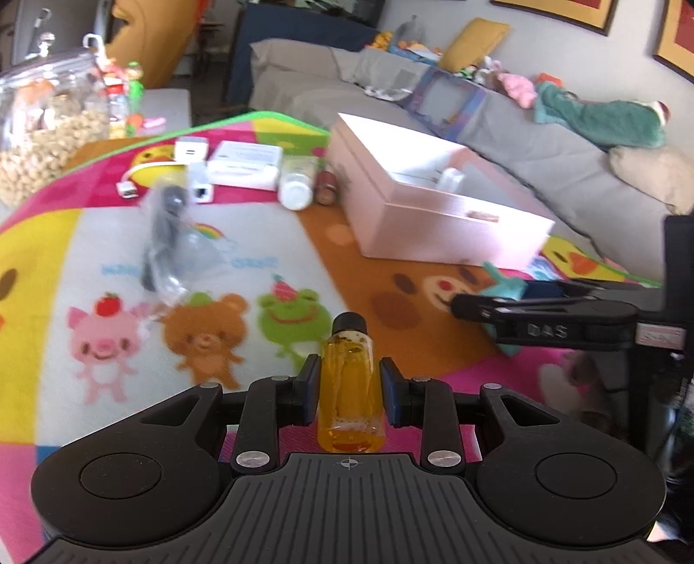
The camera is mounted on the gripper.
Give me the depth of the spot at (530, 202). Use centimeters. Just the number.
31.5

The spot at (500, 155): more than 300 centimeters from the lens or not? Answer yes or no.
No.

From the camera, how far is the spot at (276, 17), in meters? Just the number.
1.513

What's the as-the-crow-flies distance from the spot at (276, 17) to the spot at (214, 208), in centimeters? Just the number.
211.2

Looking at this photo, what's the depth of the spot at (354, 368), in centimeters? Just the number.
13.0

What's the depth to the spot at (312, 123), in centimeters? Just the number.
102.0

